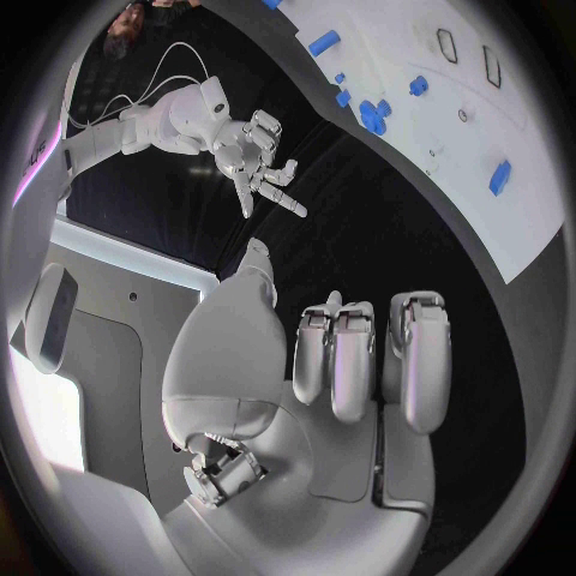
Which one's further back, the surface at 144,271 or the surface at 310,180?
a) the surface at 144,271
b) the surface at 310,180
a)
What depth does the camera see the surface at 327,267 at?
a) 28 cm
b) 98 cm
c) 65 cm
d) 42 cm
c)
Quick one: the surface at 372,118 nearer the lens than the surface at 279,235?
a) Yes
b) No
a)
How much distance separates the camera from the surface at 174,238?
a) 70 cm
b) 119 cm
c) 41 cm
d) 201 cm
b)
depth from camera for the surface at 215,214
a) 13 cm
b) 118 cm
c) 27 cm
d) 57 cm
b)
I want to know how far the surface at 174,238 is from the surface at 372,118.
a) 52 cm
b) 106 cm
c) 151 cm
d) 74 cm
c)
